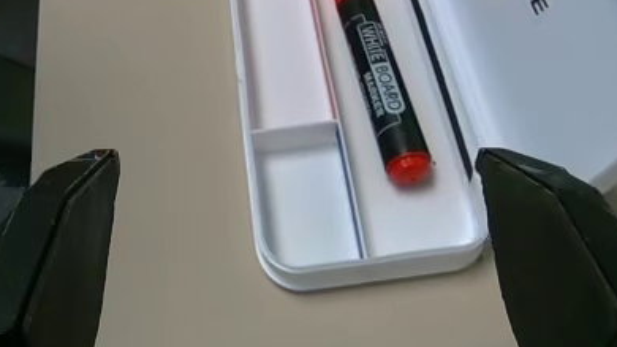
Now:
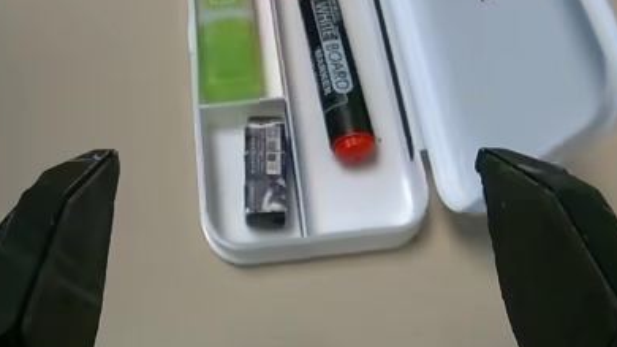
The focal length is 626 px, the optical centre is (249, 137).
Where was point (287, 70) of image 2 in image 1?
[336, 94]
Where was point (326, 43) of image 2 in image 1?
[375, 66]
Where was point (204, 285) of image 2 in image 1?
[264, 314]
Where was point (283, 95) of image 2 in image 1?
[334, 118]
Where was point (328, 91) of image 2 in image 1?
[380, 112]
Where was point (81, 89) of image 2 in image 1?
[130, 121]
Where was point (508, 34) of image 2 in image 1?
[568, 41]
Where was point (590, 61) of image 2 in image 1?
out of view
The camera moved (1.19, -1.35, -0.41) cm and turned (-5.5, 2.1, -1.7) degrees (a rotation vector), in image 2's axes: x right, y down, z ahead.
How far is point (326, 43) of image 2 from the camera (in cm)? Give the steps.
Match in image 1: (375, 66)
Lens distortion: small
Without the rotation = (375, 66) rotated by (5.5, -2.1, 1.7) degrees = (356, 8)
Disparity in y = 8 - 43 = -35 px
Pixels from centre = 8 - 137 = -129 px
Depth = (focal length · move down - pixels from centre · move ahead) / disparity = (626 · (-1.35) - (-129) · (-0.41)) / (-35) = (-845.1 - 52.89) / (-35) = -897.99 / (-35) = 25.7 cm
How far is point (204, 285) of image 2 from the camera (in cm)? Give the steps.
Match in image 1: (264, 314)
Lens distortion: small
Without the rotation = (264, 314) rotated by (5.5, -2.1, 1.7) degrees = (237, 251)
Disparity in y = 251 - 285 = -34 px
Pixels from centre = 251 - 137 = 114 px
Depth = (focal length · move down - pixels from centre · move ahead) / disparity = (626 · (-1.35) - 114 · (-0.41)) / (-34) = (-845.1 - (-46.74)) / (-34) = -798.36 / (-34) = 23.5 cm
